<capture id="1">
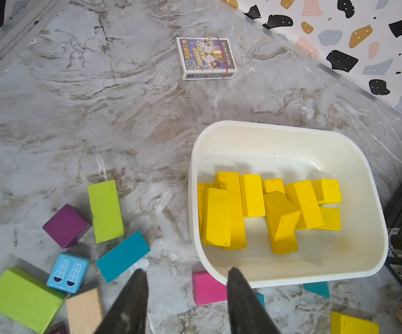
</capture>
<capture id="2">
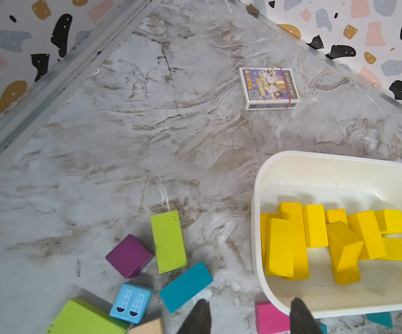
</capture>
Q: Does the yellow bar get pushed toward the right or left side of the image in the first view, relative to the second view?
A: left
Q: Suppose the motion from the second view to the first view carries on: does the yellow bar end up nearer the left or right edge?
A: left
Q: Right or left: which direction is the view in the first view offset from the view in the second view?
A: right
